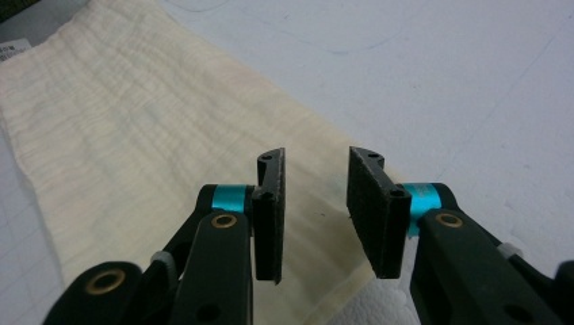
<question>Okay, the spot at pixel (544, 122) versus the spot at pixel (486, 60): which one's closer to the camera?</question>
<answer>spot at pixel (544, 122)</answer>
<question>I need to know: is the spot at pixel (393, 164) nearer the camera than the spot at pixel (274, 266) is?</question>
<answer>no</answer>
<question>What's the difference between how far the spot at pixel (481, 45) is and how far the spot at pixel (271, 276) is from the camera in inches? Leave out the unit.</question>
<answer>3</answer>
